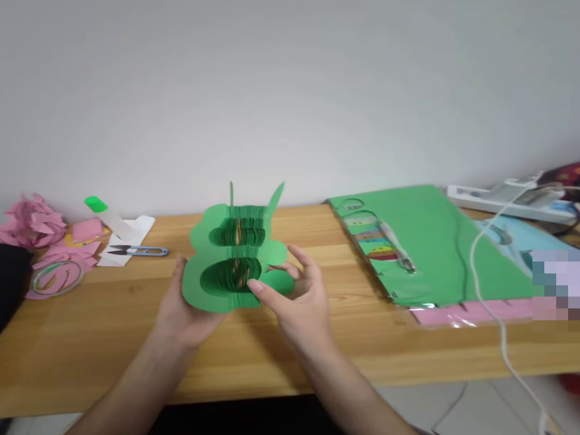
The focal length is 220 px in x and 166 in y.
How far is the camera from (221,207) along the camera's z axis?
0.654 feet

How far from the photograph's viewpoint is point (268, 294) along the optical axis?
20.4 cm

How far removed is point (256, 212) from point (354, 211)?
0.324 metres

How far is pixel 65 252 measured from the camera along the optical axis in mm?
313

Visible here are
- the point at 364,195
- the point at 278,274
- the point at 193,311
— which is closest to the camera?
the point at 193,311

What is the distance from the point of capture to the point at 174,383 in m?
0.168

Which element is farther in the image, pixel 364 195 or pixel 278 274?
pixel 364 195

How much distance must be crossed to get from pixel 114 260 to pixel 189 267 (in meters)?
0.255

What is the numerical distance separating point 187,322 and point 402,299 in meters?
0.305

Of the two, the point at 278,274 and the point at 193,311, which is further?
the point at 278,274

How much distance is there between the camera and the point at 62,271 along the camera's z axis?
0.959 ft

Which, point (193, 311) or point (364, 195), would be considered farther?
point (364, 195)

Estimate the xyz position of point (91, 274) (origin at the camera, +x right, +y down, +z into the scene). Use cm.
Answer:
(-33.7, 13.0, 30.0)

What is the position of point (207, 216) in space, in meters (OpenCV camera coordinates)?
(-0.077, -0.002, 0.198)

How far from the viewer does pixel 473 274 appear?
1.316 ft

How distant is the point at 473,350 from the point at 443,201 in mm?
325

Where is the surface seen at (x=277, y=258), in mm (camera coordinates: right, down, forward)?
(-15, 65, 263)

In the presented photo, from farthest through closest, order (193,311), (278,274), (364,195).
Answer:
(364,195) > (278,274) > (193,311)

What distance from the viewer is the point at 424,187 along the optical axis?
1.788 feet

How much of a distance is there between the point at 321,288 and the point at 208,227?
14.1 centimetres

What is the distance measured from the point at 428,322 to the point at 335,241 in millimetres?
192

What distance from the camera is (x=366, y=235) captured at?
450 mm

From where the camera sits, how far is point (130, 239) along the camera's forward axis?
14.19 inches
